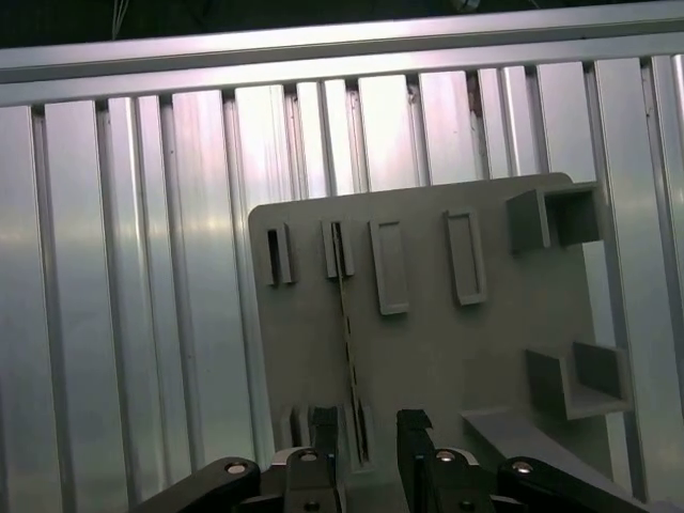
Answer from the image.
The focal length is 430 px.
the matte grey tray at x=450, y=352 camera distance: 260 mm
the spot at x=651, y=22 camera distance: 280 mm
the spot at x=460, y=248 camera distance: 255 mm
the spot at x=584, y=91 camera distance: 279 mm
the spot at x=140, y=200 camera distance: 267 mm
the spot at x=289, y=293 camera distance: 259 mm
